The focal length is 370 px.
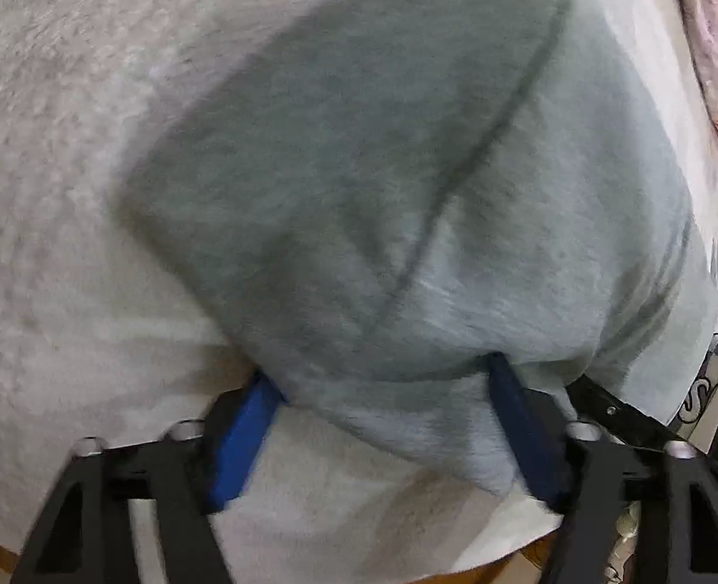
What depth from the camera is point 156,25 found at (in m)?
0.067

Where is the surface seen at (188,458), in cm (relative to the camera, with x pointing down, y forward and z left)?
(3.7, 6.7, 3.7)

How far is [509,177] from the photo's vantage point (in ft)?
0.332

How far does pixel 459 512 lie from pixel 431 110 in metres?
0.196

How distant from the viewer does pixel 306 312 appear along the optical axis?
0.321ft

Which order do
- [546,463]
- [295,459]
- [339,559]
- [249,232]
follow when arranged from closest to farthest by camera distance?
[546,463]
[249,232]
[295,459]
[339,559]

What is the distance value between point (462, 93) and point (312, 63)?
1.81 inches

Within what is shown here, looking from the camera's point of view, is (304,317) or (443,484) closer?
(304,317)

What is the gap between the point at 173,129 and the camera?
79 millimetres

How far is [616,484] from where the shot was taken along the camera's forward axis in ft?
0.174

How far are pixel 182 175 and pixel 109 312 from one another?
1.63 inches

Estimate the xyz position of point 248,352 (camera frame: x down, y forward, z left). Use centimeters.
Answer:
(1.7, 10.1, 3.2)

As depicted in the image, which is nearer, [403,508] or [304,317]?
[304,317]

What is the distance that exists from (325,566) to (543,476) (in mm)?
133

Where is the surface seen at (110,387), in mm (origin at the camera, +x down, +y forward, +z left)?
(28, 84, 72)

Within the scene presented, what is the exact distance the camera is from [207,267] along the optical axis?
9.1 cm

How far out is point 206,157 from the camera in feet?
0.276

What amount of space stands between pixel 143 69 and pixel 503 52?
0.363 feet

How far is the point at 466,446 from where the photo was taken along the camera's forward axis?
0.122 meters

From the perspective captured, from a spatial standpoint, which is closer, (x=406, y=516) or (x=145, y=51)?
(x=145, y=51)

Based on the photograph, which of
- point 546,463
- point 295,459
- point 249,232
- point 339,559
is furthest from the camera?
point 339,559

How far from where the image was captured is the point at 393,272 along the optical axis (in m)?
0.097

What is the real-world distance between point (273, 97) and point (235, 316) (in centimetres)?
6.1
